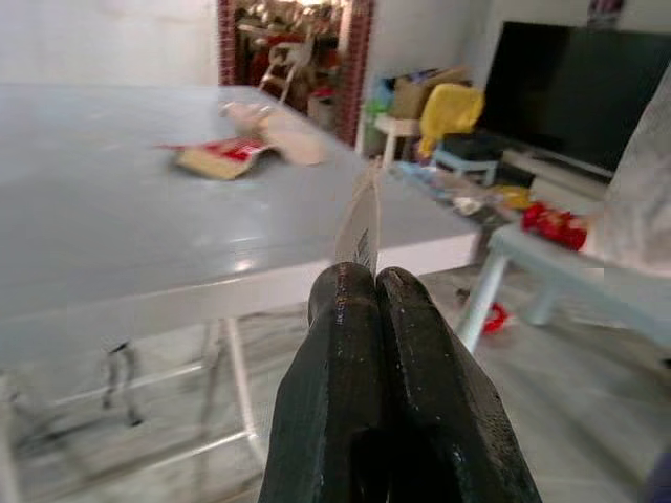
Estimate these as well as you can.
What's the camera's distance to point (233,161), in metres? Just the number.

0.554

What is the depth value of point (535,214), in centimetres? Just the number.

111.3

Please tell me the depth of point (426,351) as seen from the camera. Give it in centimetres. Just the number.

6.5

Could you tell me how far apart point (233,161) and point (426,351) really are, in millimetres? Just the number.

528

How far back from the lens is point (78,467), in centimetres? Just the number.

91.9

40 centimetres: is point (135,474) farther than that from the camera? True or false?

true

